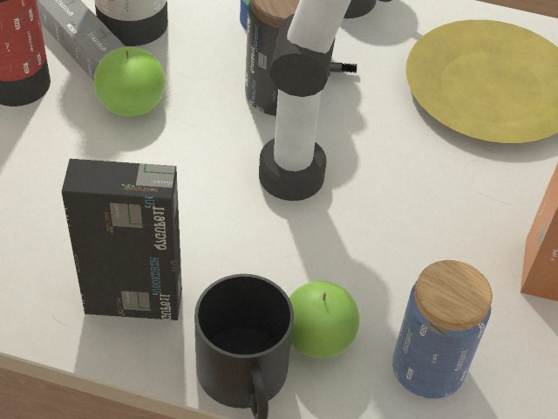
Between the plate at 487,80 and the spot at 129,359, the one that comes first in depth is the spot at 129,359.
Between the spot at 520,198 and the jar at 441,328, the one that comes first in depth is the jar at 441,328.
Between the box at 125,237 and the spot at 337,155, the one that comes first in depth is the box at 125,237.
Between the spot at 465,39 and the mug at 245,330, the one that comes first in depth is the mug at 245,330.
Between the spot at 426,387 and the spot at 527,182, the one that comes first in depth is the spot at 426,387.
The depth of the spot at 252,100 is 112.8 cm.
